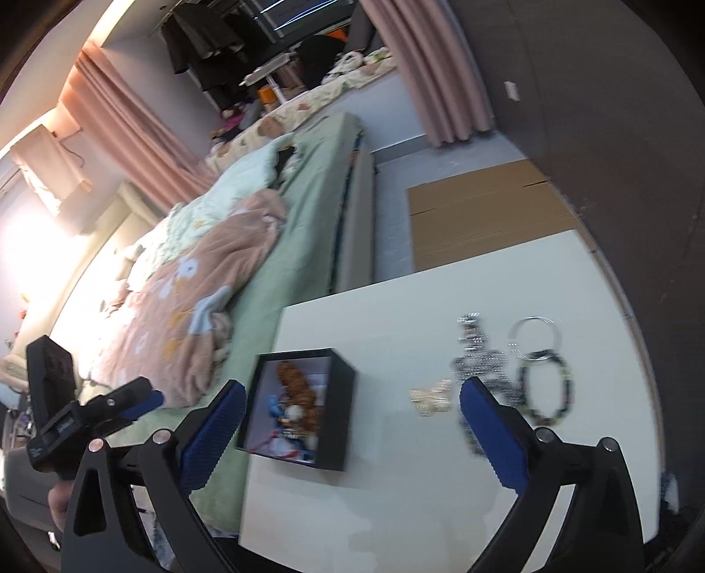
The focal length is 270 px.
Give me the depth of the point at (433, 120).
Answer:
1224mm.
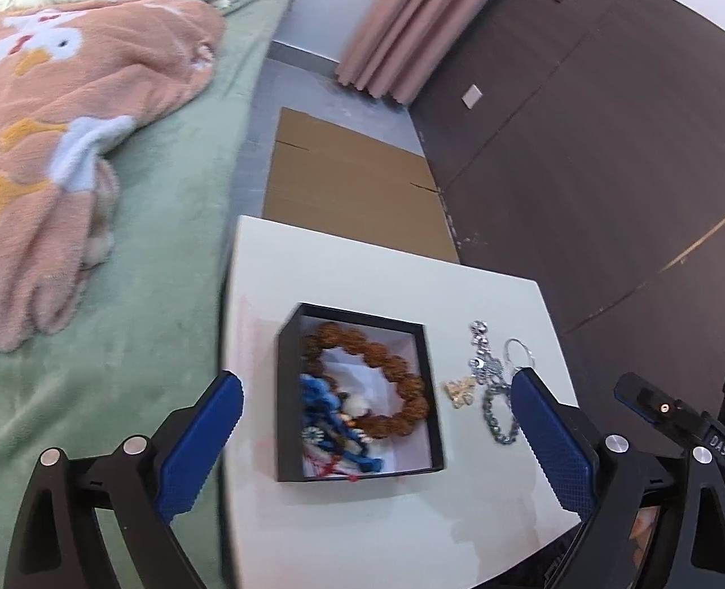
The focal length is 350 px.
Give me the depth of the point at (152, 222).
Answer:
266mm.
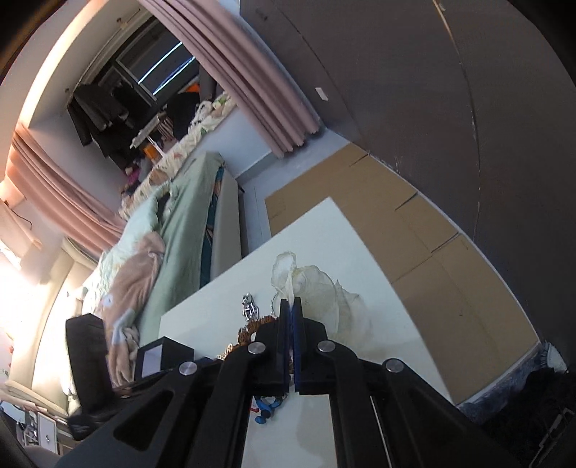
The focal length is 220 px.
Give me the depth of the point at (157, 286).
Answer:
573mm.
